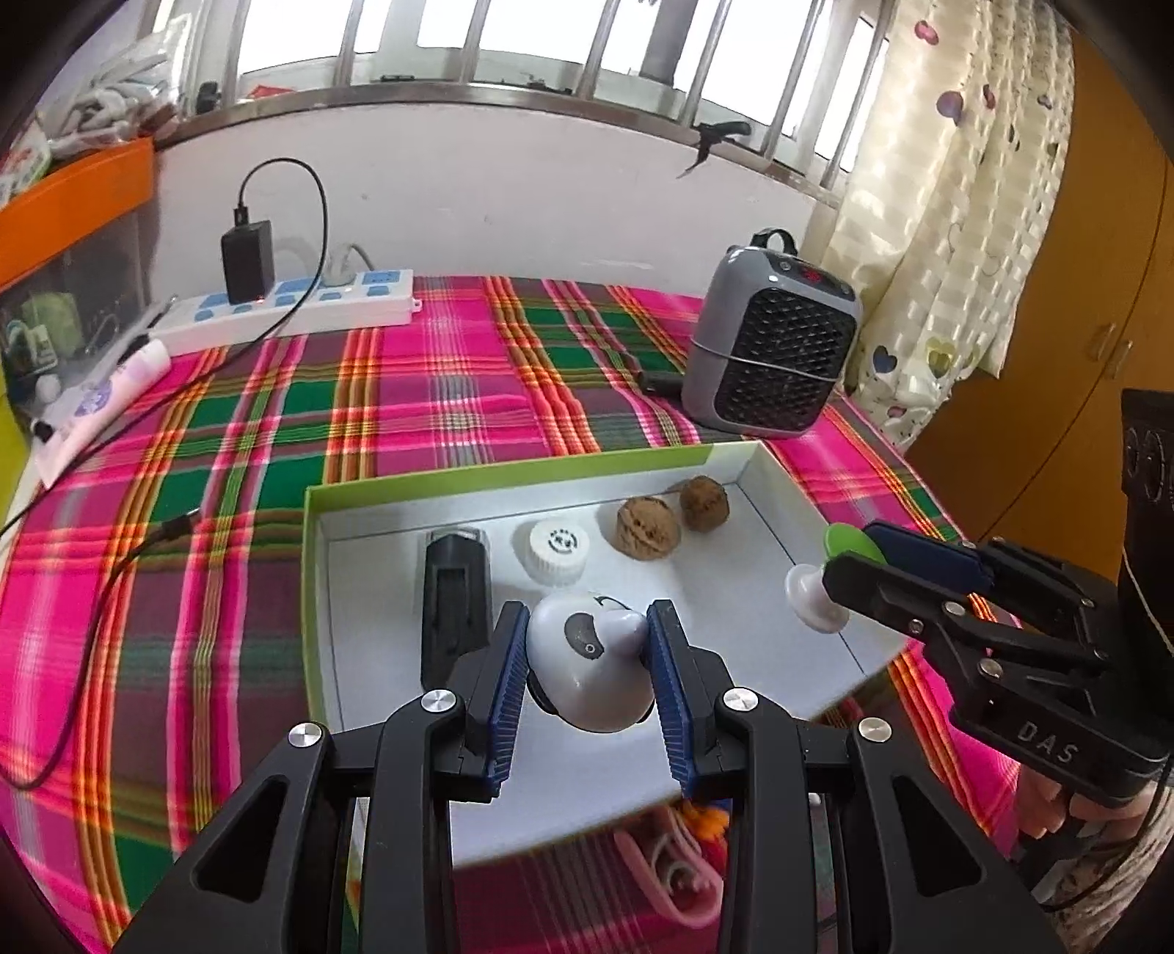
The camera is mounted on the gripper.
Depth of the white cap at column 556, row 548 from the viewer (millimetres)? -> Approximately 188 mm.
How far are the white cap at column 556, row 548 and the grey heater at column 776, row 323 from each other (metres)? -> Approximately 0.194 m.
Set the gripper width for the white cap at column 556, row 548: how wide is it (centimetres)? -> Approximately 2.5 cm.
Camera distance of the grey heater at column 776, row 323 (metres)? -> Approximately 0.249 m.
